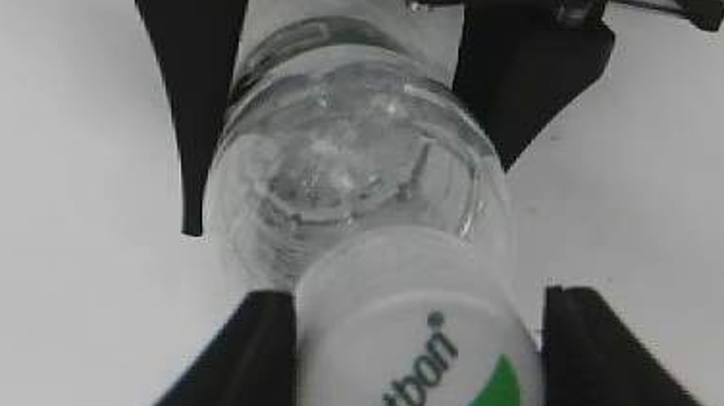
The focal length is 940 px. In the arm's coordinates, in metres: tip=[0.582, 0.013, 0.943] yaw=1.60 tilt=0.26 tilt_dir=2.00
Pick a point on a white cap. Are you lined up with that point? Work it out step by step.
White cap: at (418, 393)
Going straight down, the gripper lands at: (423, 363)
Offset right in the picture ≈ -0.003 m
Offset up in the picture ≈ 0.002 m
Picture right, in the arm's axes = (cos(yaw), sin(yaw)) = (cos(1.60), sin(1.60)) = (-0.029, 1.000)
Picture up, in the arm's axes = (-sin(yaw), cos(yaw)) = (-1.000, -0.029)
Move = offset right × picture right + offset up × picture up = -0.003 × (-0.029, 1.000) + 0.002 × (-1.000, -0.029) = (-0.002, -0.003) m
Target = tip + move = (0.582, 0.013) + (-0.002, -0.003) = (0.580, 0.010) m
Distance to move = √((-0.002)² + (-0.003)²) = 0.004 m
Lined up (within 0.02 m)? 0.004 < 0.02, so yes
